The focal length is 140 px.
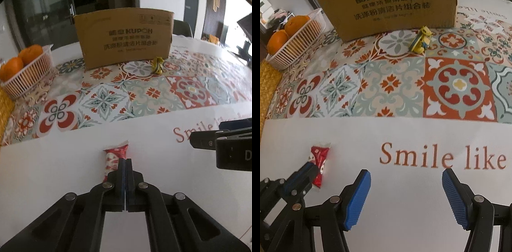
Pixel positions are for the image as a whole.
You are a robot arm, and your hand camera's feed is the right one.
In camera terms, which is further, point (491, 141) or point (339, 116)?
point (339, 116)

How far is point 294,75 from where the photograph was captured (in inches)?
11.76

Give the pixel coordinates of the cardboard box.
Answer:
[387,4]

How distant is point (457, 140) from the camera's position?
0.136 meters

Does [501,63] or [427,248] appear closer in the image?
[427,248]

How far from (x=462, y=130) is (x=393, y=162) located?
3.35 inches

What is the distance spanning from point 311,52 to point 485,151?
0.449 m

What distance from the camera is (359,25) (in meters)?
0.218

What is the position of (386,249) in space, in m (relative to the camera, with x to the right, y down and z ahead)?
(-0.006, 0.142, 0.116)

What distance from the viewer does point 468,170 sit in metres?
0.122

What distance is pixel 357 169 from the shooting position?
0.160 m

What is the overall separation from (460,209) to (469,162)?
0.263ft

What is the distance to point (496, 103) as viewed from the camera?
0.134 m

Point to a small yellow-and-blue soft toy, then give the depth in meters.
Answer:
(421, 39), 0.179 meters

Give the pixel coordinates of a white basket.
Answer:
(297, 45)

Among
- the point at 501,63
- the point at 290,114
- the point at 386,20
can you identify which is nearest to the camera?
the point at 501,63

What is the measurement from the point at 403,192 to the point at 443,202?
0.044 meters

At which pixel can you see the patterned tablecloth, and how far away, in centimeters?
(458,88), 15.6 centimeters

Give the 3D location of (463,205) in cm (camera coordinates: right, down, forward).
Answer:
(4.0, 4.2, 5.7)

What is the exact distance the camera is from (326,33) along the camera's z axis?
1.094 feet

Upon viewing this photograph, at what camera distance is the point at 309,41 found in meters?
0.318
